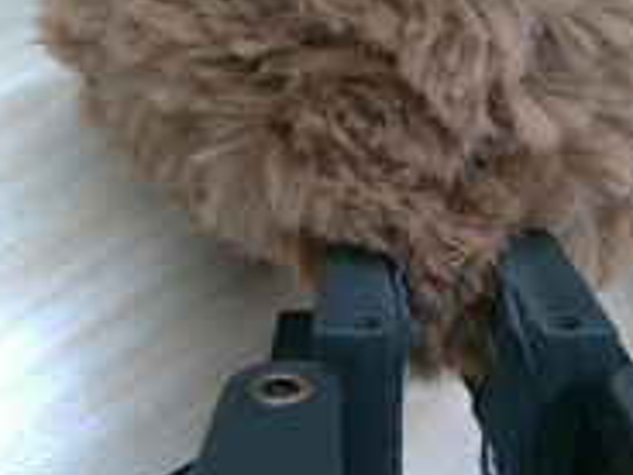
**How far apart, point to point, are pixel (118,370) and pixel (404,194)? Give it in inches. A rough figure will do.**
Roughly 3in in a straight line.

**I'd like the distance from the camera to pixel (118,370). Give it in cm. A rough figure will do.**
The depth is 15cm.

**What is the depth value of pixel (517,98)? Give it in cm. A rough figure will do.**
I'd say 9cm.

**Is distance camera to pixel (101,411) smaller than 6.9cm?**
no

